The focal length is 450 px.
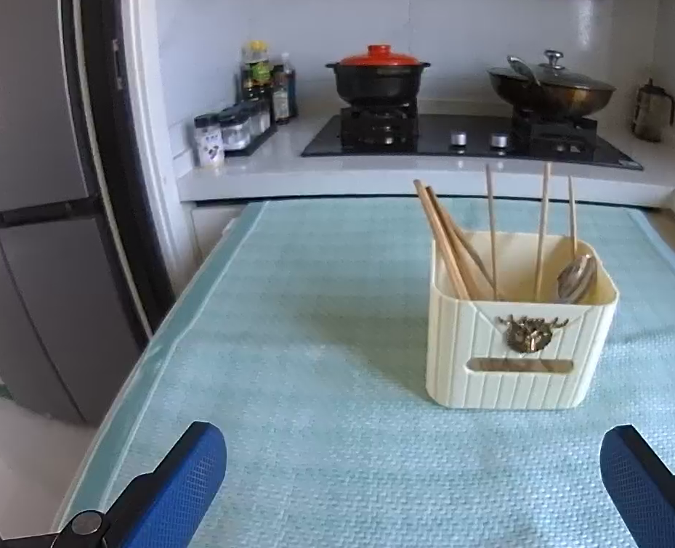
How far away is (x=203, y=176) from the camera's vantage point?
34.63 inches

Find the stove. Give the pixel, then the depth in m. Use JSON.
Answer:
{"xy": [466, 139], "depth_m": 0.890}

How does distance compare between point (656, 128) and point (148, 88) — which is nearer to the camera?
point (148, 88)

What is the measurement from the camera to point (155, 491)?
0.080 metres

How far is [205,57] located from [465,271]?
2.845 ft

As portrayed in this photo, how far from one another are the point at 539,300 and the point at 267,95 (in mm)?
1025

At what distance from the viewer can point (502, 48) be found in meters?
1.142

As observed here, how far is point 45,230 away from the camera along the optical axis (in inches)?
36.35

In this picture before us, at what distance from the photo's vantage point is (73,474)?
116.8 cm

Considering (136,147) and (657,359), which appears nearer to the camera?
(657,359)

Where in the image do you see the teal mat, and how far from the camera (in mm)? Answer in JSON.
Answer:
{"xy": [342, 546], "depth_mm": 290}

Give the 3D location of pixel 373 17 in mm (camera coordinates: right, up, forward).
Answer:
(77, 754, 1163)

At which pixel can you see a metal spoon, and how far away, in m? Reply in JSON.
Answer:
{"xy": [576, 279], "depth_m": 0.382}

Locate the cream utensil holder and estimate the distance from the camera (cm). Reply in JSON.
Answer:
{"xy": [520, 346], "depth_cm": 33.9}

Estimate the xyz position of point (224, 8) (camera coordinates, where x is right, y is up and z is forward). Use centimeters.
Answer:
(-32.2, 69.7, 101.2)

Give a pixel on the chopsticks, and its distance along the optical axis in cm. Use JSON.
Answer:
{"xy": [451, 255], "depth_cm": 41.9}

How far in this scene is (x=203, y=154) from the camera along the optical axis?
0.900 metres

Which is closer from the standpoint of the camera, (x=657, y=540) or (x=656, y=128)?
(x=657, y=540)

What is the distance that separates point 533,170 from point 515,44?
0.607 metres

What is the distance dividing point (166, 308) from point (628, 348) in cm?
90.0

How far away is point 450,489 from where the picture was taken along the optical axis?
1.055 ft

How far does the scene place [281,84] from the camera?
1.195m
